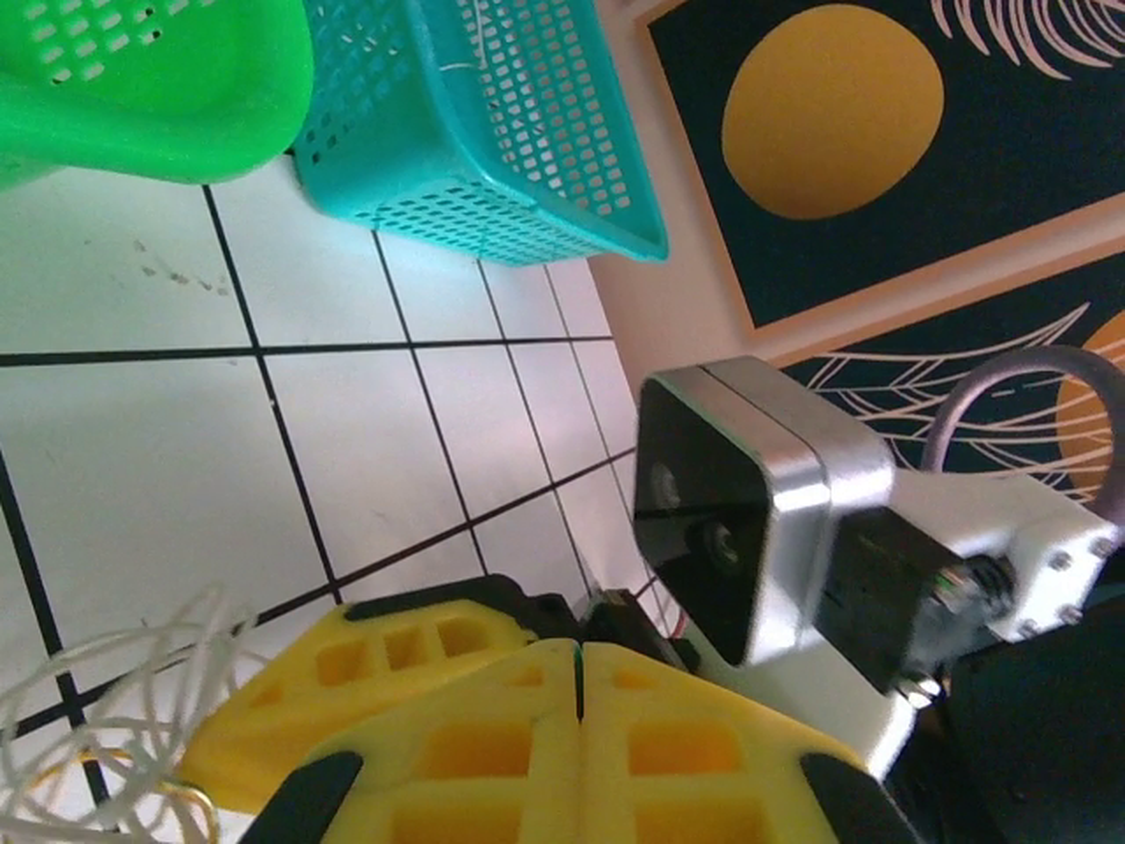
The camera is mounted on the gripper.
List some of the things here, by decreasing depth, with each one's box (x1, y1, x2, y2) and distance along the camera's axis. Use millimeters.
teal plastic basket: [295, 0, 668, 266]; 509 mm
green plastic basket: [0, 0, 313, 188]; 202 mm

